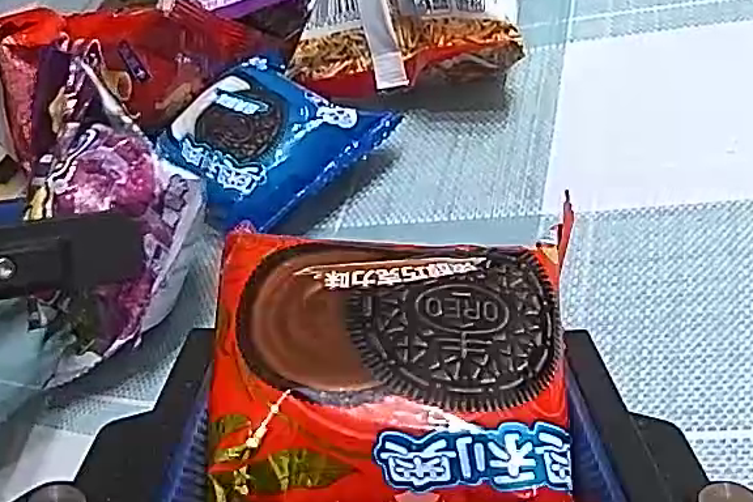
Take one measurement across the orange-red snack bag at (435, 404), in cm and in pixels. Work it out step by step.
Actual size ≈ 4.5 cm
Edges: (208, 414), (565, 399)
Apparent size = √((565 − 208)² + (414 − 399)²) = 357 px
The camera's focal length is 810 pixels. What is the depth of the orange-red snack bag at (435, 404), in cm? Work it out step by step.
Distance = focal length × actual size ÷ apparent size = 810 × 4.5 ÷ 357 = 10.2 cm
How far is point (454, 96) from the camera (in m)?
0.268
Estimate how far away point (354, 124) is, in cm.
24.6
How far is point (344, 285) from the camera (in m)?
0.110
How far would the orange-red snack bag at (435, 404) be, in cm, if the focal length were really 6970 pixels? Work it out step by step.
Distance = focal length × actual size ÷ apparent size = 6970 × 4.5 ÷ 357 = 87.9 cm
